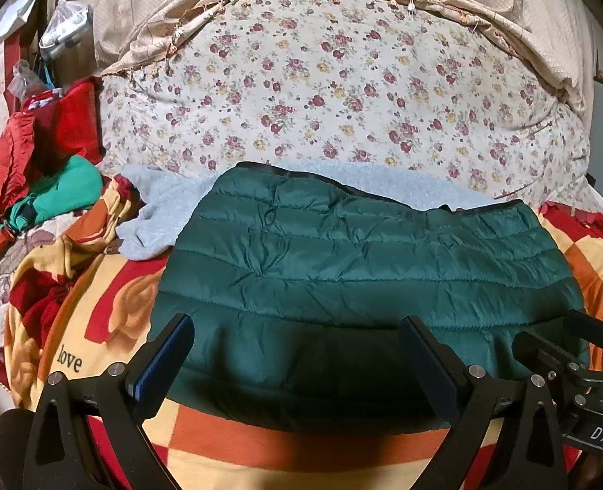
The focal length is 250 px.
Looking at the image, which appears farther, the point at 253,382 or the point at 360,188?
the point at 360,188

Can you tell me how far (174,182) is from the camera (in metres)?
0.439

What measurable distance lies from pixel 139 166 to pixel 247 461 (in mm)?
534

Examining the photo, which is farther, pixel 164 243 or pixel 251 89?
pixel 251 89

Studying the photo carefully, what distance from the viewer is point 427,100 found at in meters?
0.422

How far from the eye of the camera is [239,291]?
0.168 m

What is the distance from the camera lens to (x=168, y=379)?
7.7 cm

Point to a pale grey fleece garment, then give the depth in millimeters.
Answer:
[164, 211], 424 millimeters

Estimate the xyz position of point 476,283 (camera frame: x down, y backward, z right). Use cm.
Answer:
(2.8, -15.9, 13.4)

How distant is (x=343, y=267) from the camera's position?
0.184m

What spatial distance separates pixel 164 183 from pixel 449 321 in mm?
500

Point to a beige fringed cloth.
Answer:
(483, 11)

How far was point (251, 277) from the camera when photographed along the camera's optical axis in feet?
0.595

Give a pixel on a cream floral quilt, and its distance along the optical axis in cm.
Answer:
(340, 92), 43.7 cm

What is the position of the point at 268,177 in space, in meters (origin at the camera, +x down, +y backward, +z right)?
(-0.072, -0.262, -0.035)

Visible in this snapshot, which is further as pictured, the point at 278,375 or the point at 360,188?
the point at 360,188

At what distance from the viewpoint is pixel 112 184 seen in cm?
41.0

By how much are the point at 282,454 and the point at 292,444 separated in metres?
0.012

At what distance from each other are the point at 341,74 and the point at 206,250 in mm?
448

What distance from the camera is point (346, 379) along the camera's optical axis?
12.7 cm
